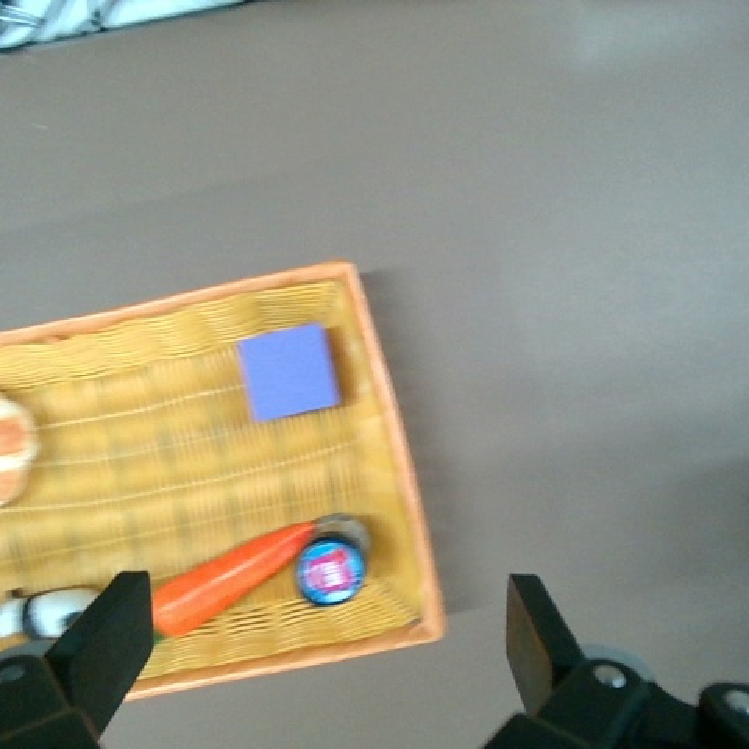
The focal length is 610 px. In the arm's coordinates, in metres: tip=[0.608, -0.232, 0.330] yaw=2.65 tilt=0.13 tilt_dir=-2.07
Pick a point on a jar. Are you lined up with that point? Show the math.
Jar: pixel (328, 573)
Where the gripper would land: (355, 476)
Gap right in the image ≈ -0.017 m
Gap up in the image ≈ -0.057 m
Image right, in the arm's axes = (cos(yaw), sin(yaw)) = (cos(2.65), sin(2.65)) = (-0.882, 0.472)
Image up, in the arm's axes = (-sin(yaw), cos(yaw)) = (-0.472, -0.882)
Move = gap right · image right + gap up · image up = -0.017 · (-0.882, 0.472) + (-0.057) · (-0.472, -0.882) = (0.042, 0.042) m
Target = tip + move = (0.608, -0.232) + (0.042, 0.042) = (0.650, -0.190) m
Length of the move = √(0.042² + 0.042²) = 0.059 m
Lined up (within 0.02 m)? 0.059 ≥ 0.02, so no
